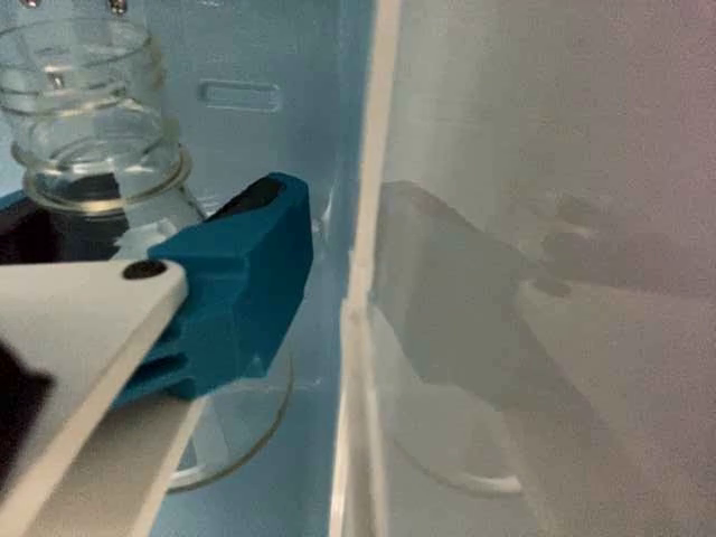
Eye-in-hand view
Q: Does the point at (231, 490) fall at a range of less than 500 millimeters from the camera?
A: yes
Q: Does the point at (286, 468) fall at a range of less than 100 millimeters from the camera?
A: no
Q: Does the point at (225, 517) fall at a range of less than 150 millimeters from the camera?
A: no
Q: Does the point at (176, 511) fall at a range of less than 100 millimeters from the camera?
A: no
